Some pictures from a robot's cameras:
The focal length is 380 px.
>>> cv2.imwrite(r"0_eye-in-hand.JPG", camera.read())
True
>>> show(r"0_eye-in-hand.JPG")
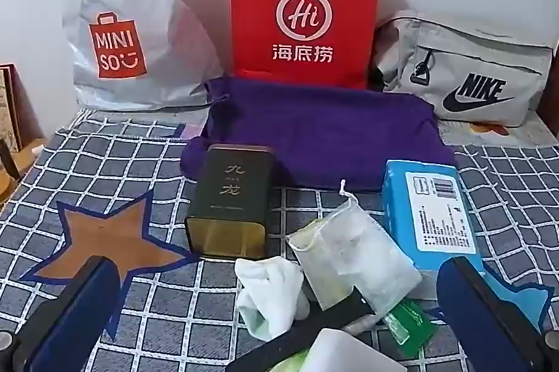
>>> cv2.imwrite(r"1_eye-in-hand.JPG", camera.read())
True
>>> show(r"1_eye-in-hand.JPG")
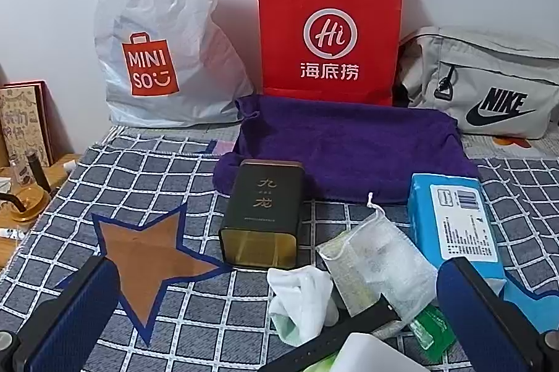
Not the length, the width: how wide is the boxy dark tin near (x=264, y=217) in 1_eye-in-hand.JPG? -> 3 in
